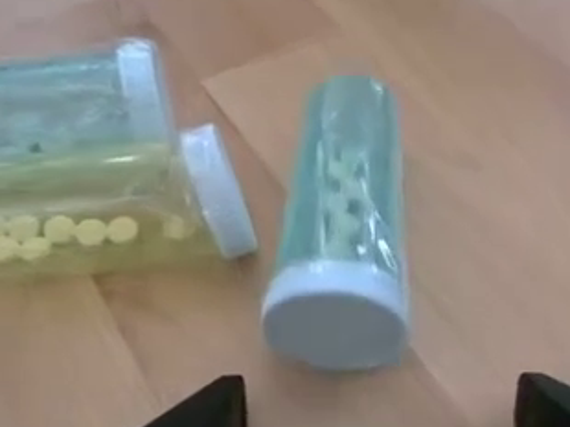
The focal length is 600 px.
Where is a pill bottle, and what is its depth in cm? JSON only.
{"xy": [131, 205], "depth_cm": 11.4}
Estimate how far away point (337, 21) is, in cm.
17.1
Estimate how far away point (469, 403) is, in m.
0.11
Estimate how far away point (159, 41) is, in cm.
16.1
